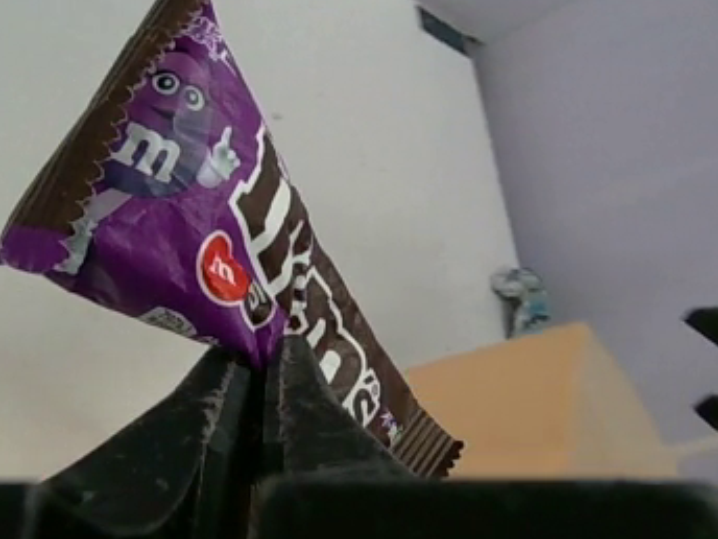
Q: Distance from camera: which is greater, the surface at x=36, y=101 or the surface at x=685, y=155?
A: surface at x=685, y=155
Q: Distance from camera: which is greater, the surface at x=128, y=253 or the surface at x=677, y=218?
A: surface at x=677, y=218
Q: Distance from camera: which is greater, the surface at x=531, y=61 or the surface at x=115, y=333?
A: surface at x=531, y=61
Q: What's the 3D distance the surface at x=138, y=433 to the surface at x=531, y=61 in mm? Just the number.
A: 994
